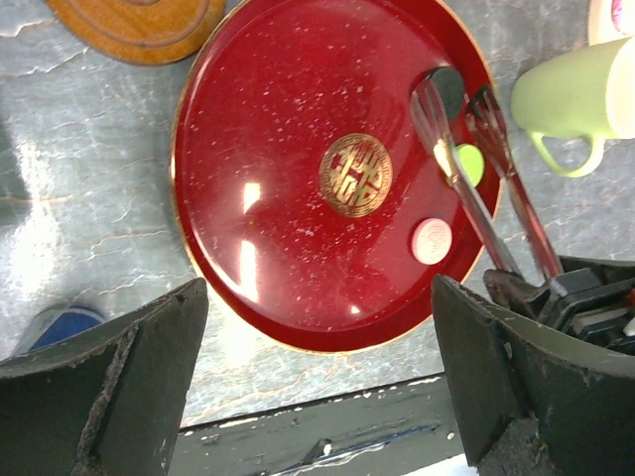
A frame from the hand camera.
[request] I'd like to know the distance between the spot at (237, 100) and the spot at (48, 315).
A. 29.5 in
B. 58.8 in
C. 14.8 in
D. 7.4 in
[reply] D. 7.4 in
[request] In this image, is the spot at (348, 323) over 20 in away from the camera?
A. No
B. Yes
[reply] A. No
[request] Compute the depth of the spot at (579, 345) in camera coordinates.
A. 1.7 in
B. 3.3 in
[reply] B. 3.3 in
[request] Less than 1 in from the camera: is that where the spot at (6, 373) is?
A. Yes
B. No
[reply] B. No
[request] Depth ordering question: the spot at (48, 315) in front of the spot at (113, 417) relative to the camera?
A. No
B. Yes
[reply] A. No
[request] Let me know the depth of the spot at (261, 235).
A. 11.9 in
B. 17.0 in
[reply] A. 11.9 in
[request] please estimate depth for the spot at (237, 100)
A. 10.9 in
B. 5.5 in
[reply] A. 10.9 in
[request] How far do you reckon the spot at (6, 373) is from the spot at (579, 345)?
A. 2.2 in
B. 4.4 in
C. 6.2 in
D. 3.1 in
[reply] B. 4.4 in
